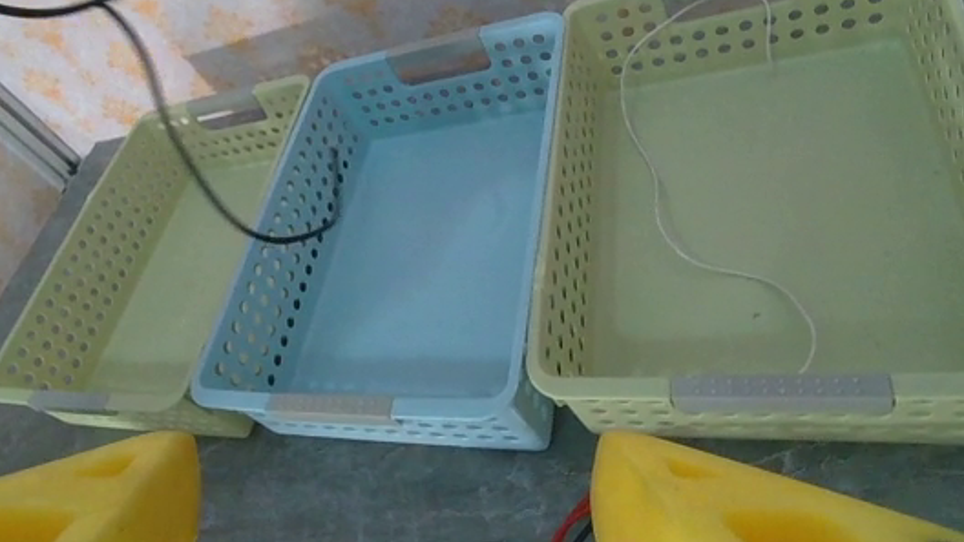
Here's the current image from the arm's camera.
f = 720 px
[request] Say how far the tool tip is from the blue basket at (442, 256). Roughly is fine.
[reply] 42 centimetres
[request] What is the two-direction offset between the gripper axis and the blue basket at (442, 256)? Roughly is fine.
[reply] 3 centimetres right / 19 centimetres down
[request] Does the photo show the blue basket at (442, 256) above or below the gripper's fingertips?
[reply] above
